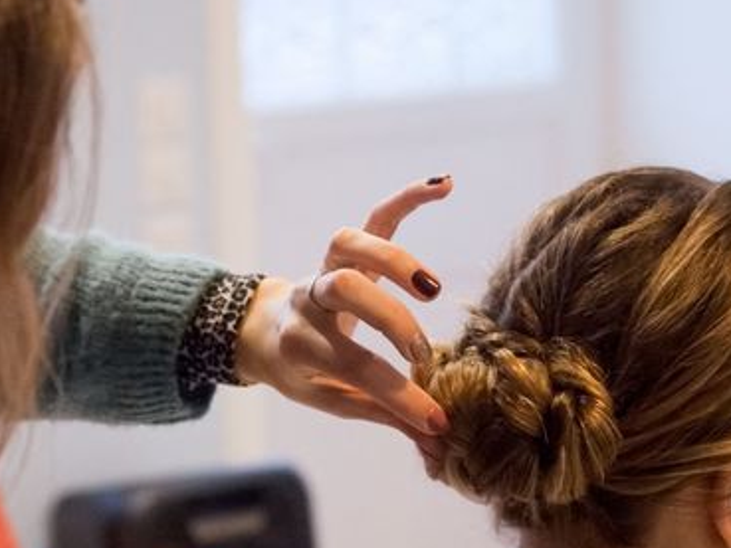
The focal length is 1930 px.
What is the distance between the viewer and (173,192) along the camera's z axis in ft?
9.58

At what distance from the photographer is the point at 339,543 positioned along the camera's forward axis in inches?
140

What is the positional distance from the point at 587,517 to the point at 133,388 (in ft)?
1.38

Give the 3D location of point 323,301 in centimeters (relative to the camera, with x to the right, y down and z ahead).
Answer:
(-3, 2, 132)

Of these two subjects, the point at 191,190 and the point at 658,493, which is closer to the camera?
the point at 658,493

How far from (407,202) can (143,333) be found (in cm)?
24

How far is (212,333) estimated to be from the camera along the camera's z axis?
150cm

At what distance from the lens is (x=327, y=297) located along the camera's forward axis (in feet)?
4.28

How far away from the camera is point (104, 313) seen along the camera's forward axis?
1.52 m

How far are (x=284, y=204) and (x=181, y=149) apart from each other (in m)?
0.51

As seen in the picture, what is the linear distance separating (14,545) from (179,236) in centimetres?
66

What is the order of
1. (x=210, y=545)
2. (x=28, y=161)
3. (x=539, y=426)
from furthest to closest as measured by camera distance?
(x=210, y=545), (x=539, y=426), (x=28, y=161)

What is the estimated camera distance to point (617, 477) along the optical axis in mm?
1241

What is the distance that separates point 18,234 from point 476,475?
1.23 feet

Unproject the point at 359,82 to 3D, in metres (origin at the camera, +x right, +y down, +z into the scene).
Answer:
(-0.01, -0.35, 3.51)

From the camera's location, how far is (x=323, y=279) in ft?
4.30

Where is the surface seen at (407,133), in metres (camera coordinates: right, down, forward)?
(0.08, -0.26, 3.56)

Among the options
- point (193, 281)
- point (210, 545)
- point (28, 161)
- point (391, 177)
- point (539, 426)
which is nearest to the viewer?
point (28, 161)

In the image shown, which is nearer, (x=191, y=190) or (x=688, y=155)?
(x=191, y=190)

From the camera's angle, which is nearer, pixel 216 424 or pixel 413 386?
pixel 413 386

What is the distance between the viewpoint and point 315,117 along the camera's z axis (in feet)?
11.3

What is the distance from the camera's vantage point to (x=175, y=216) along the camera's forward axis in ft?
9.61

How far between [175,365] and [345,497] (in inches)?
81.7
